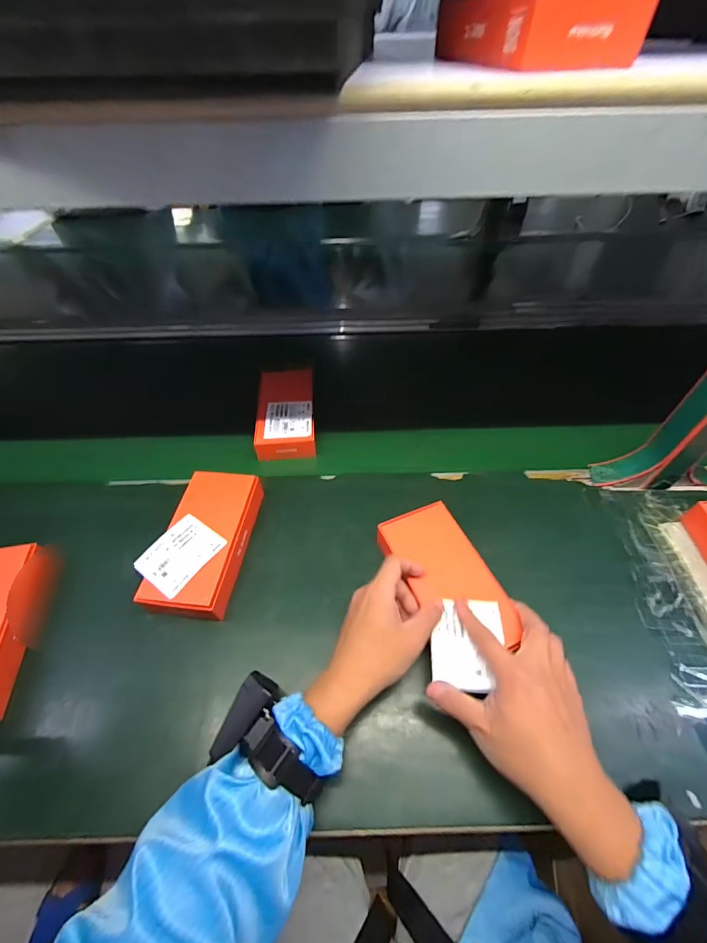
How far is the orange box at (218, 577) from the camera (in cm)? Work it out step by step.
Edges: (225, 472), (176, 613)
Physical span ≈ 18.8 cm
Span in the image = √((225 − 176)² + (613 − 472)²) = 149 px
Focal length ≈ 380 px
Depth = focal length × physical span ÷ span in the image = 380 × 18.8 ÷ 149 = 47.9 cm
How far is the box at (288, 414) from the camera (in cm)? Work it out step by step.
Edges: (284, 370), (284, 459)
Physical span ≈ 15.1 cm
Span in the image = 459 − 370 = 89 px
Depth = focal length × physical span ÷ span in the image = 380 × 15.1 ÷ 89 = 64.5 cm
